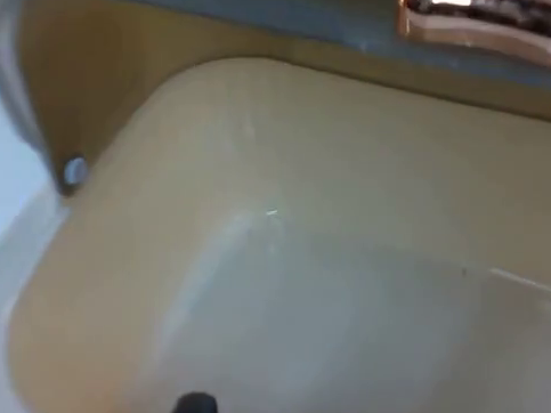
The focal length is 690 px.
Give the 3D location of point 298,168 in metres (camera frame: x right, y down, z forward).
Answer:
(0.014, -0.023, 0.429)

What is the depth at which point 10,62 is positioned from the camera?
241 mm

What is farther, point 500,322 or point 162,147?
point 500,322

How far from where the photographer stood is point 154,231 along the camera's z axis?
1.268 feet

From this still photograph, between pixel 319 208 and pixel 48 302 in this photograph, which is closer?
pixel 48 302

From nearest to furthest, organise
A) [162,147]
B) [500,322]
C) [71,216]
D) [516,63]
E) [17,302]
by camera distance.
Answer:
[516,63] < [17,302] < [71,216] < [162,147] < [500,322]

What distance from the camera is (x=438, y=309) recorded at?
40.6cm

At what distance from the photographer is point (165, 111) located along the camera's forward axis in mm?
361

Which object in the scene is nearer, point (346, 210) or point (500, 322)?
point (500, 322)

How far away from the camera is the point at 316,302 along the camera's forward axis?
0.41m

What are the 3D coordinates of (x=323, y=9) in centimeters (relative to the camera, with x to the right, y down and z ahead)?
(1.1, -4.8, 17.4)

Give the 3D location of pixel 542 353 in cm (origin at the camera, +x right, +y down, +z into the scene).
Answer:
(14.6, 8.0, 38.4)

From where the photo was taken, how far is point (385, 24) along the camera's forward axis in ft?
0.55

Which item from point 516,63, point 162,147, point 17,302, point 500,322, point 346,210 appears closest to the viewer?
point 516,63

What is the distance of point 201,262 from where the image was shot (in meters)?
0.44

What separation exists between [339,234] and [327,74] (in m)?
0.12

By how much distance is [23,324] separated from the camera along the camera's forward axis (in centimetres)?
29.2

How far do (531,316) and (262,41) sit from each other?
214mm

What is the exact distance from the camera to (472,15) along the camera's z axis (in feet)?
0.52

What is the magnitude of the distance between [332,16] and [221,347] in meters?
0.27

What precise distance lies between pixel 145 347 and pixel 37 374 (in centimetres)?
9.8

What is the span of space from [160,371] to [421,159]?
0.619 feet

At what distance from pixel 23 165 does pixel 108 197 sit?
0.20 metres
